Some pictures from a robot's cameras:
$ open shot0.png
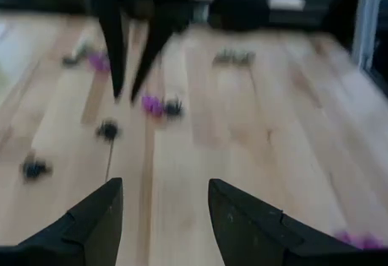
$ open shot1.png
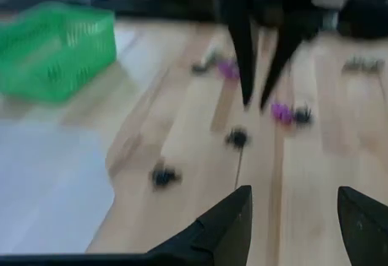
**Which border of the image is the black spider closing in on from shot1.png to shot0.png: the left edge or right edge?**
Left edge

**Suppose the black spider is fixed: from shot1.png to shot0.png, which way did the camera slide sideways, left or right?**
Right

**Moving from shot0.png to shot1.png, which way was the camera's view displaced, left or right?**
Left

